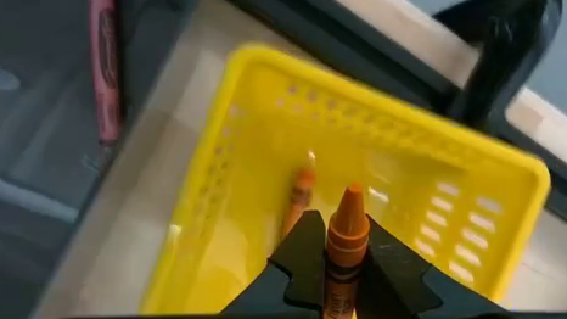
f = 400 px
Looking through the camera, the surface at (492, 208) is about 14.8 centimetres away.
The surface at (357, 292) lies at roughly 8.8 centimetres from the camera.
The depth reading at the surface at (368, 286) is 8.0 centimetres.
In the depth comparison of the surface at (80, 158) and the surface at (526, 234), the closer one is the surface at (526, 234).
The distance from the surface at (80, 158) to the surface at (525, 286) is 22.5 centimetres.
